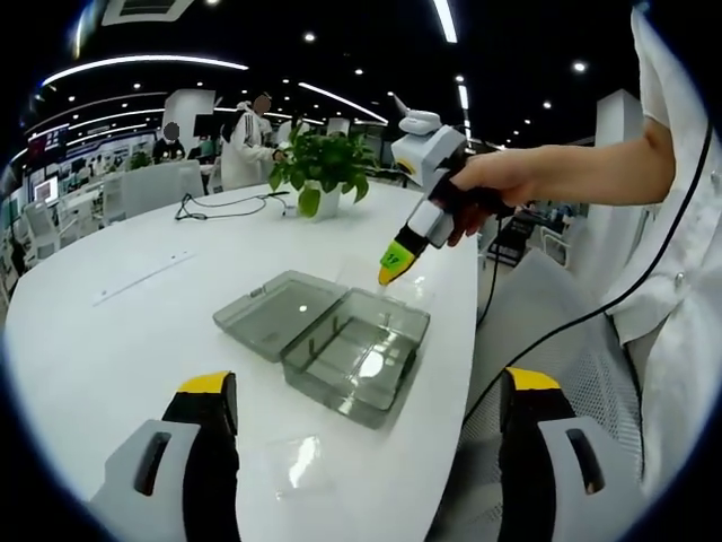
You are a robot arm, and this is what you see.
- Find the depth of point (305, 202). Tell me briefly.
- 66cm, roughly.
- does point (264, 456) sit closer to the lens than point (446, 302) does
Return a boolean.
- True
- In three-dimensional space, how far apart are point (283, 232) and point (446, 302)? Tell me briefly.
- Roughly 45cm in a straight line.
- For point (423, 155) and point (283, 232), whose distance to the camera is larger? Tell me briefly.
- That's point (283, 232).
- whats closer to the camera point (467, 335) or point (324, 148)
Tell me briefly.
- Should be point (467, 335).
